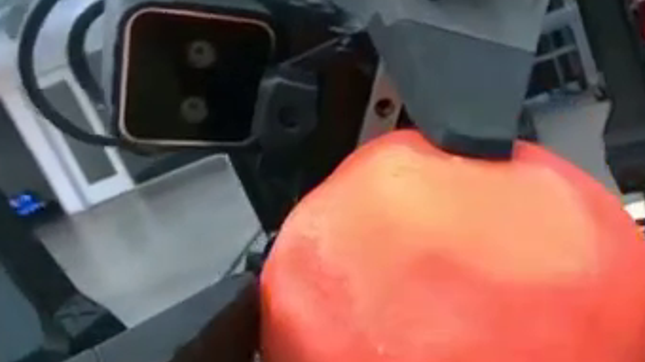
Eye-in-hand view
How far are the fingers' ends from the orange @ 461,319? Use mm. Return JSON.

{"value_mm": 25}

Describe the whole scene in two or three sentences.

A large, rounded orange-red object fills the lower right of the view, with a dark grey gripper part touching its top. To the upper left is a black device with a rounded rectangular face and two small round spots. The background is blurry, with grey and white surfaces and a small blue light at the left.

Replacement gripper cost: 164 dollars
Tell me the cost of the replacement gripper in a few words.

164 dollars

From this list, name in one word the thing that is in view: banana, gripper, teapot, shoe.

Gripper

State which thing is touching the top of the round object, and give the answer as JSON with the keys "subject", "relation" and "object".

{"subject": "dark grey gripper part", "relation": "on top of", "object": "round orange-red object"}

